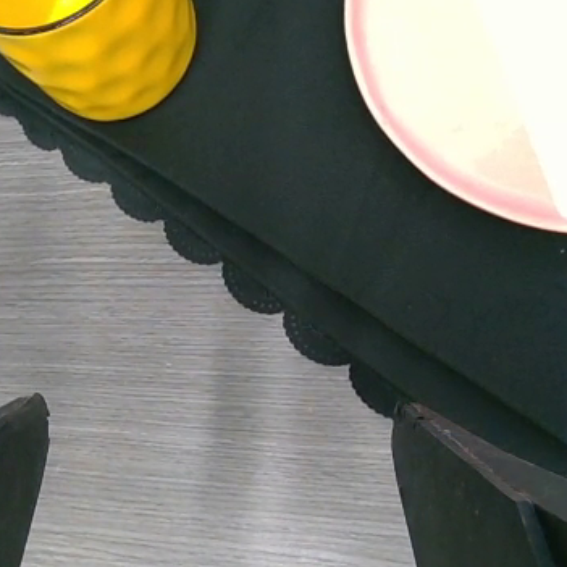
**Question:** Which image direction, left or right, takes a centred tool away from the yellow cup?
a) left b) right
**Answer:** b

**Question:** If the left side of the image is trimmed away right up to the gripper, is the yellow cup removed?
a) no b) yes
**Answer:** b

